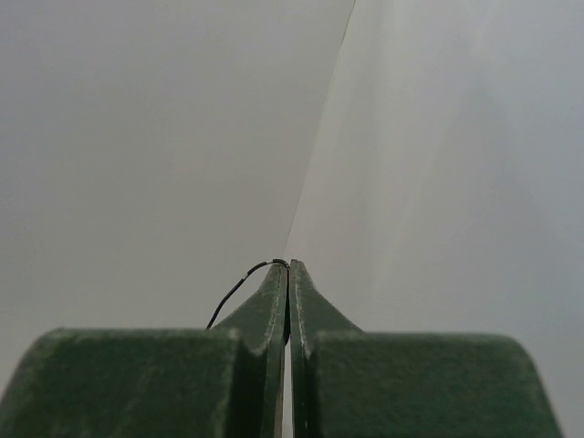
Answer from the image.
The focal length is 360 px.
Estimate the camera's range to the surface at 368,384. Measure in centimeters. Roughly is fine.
3 centimeters, roughly.
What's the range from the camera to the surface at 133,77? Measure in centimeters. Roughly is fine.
47 centimeters.
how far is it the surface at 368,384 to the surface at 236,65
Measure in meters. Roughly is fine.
My estimate is 0.55 meters.
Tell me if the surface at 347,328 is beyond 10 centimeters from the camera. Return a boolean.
False
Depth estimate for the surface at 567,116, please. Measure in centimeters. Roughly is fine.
Looks like 30 centimeters.
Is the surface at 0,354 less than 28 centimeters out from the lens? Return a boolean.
False
